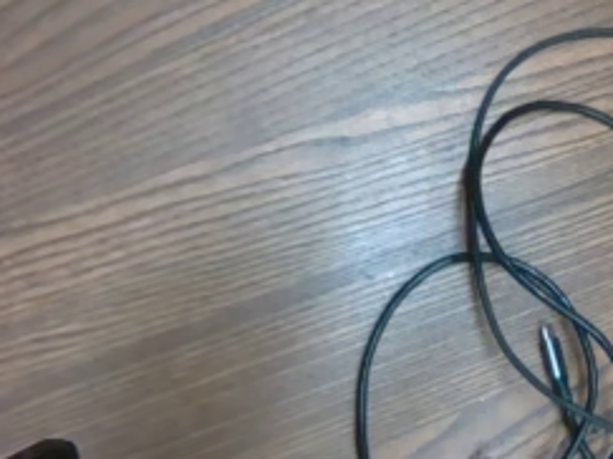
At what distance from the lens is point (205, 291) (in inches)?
16.80

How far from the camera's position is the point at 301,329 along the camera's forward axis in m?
0.425

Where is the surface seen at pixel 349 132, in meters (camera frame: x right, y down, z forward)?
(0.023, -0.051, 0.432)

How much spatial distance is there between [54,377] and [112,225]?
0.075 m

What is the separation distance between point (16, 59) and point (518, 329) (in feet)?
0.928

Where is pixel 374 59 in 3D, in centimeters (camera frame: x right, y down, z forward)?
(3.6, -9.0, 43.5)

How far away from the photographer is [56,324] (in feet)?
1.397

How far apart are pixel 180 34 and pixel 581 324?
0.256m

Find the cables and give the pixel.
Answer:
[571, 293]

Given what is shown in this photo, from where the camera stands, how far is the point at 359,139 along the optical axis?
0.432 meters

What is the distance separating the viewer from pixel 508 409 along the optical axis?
422mm

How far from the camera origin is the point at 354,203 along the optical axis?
0.430m

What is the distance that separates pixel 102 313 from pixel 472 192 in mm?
191

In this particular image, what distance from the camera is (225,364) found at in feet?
1.390

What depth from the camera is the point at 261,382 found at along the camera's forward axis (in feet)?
1.389
